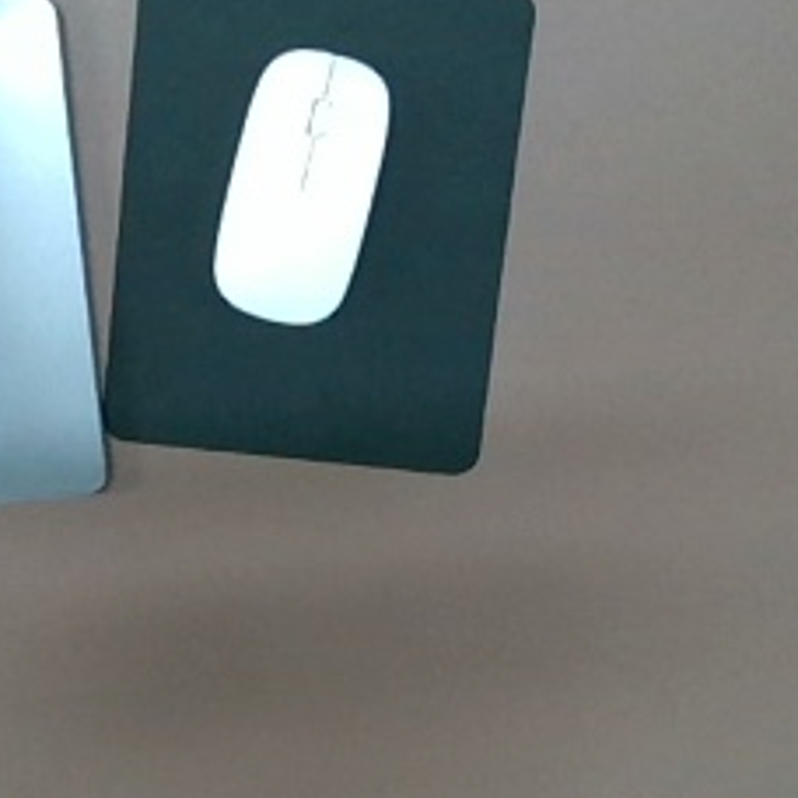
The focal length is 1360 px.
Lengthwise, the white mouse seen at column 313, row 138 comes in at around 114 millimeters.
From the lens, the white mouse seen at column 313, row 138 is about 560 millimeters away.
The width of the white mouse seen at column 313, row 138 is 58 millimeters.
